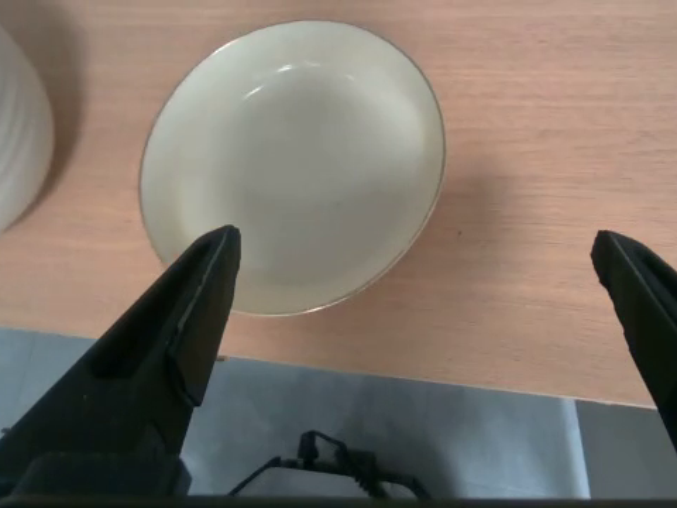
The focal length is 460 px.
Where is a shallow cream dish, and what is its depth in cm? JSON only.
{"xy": [289, 161], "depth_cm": 25.8}
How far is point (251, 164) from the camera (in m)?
0.26
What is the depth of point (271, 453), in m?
0.93
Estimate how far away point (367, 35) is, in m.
0.25
